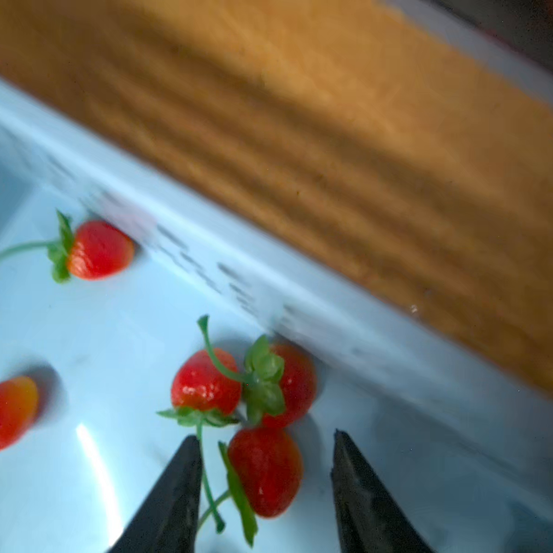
Lining my fingers up with the strawberry at pixel (91,254) takes a sideways move of six centimetres to the left.
The forward distance from the fingertips along the gripper's axis to the strawberry at pixel (91,254) is five centimetres.
Aiming the end effector at the strawberry at pixel (91,254) requires, in the camera image, a move up.
